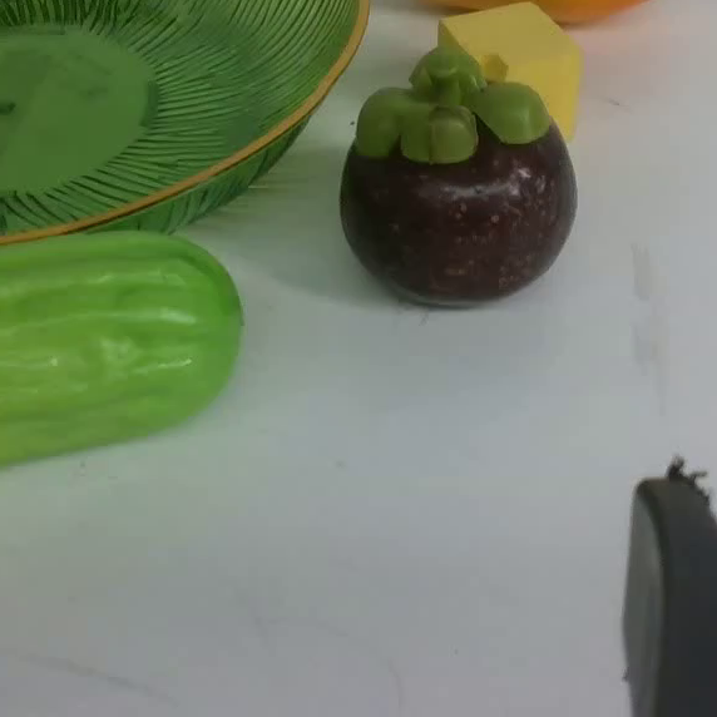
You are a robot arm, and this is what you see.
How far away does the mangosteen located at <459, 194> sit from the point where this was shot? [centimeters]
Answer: 27.8 centimeters
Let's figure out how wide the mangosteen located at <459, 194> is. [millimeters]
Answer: 60 millimeters
